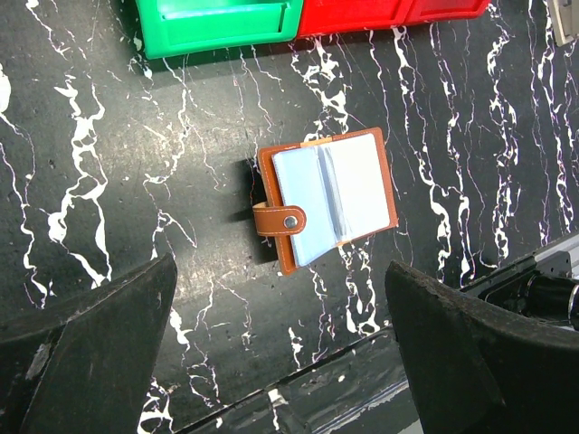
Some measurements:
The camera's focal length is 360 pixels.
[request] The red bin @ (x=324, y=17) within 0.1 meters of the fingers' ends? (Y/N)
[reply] N
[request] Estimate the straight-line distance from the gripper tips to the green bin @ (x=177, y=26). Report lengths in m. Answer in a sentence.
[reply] The distance from the fingertips to the green bin @ (x=177, y=26) is 0.182 meters.
